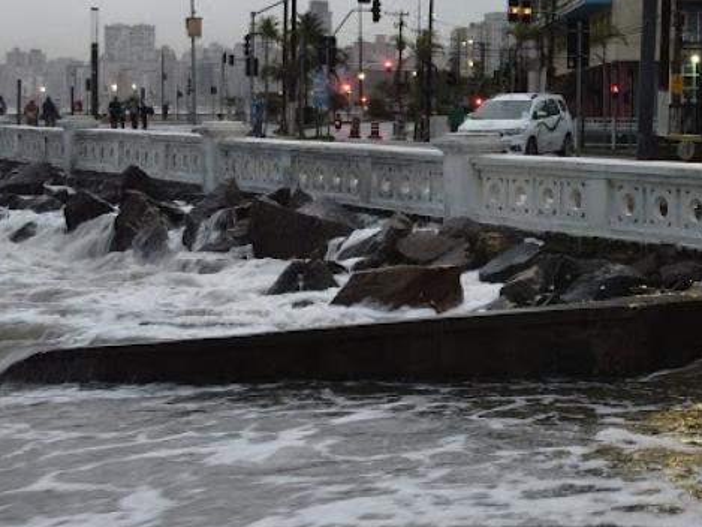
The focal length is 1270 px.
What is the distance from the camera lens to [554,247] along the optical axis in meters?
14.6

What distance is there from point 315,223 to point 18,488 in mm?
10483

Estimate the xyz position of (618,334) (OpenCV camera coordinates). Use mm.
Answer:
(1857, 510, 8779)

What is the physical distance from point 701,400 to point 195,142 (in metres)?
20.5

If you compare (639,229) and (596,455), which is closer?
(596,455)

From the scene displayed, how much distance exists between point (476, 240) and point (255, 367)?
5919 mm

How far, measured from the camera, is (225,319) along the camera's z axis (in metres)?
14.1

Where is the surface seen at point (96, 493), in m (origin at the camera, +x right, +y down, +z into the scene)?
(-1.24, 1.15, 7.05)

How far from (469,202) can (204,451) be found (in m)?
9.36

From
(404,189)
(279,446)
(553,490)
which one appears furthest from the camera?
(404,189)

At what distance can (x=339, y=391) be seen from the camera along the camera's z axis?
360 inches

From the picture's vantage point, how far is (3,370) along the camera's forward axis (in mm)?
10694

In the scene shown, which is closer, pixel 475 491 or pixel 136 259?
pixel 475 491

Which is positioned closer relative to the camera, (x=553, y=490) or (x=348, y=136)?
(x=553, y=490)

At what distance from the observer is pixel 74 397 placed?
977cm

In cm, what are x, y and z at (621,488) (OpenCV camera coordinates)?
(127, 107, 597)

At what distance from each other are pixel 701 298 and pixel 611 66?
184ft

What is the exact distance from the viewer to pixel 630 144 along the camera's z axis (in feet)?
148

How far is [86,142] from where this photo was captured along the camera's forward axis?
109 feet

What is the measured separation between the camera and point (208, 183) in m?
25.4

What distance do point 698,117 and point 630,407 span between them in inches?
1521

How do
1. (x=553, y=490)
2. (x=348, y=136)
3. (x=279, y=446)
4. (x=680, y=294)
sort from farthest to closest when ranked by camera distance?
1. (x=348, y=136)
2. (x=680, y=294)
3. (x=279, y=446)
4. (x=553, y=490)

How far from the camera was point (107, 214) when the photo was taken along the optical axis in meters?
21.7
